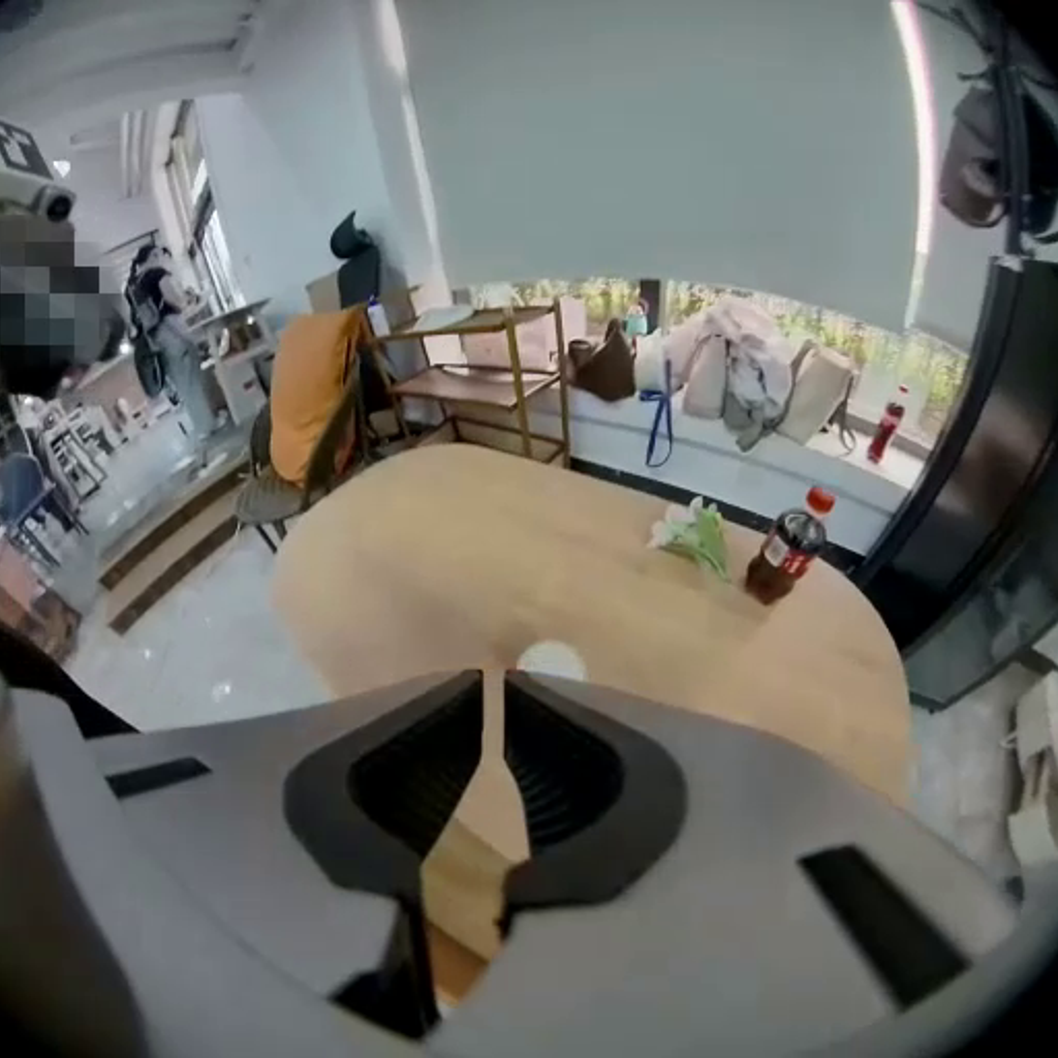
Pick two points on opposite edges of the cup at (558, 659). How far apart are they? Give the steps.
Physical size ≈ 5.4 cm
Edges: (522, 654), (584, 663)
Size in pixels = √((584 − 522)² + (663 − 654)²) = 63 px
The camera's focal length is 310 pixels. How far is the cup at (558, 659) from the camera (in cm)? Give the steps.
Depth = focal length × physical size / size in pixels = 310 × 5.4 / 63 = 26.6 cm
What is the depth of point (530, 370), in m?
1.030
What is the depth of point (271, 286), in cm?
174.7
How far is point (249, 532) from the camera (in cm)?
137.7
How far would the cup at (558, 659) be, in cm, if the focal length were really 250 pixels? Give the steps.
Depth = focal length × physical size / size in pixels = 250 × 5.4 / 63 = 21.4 cm
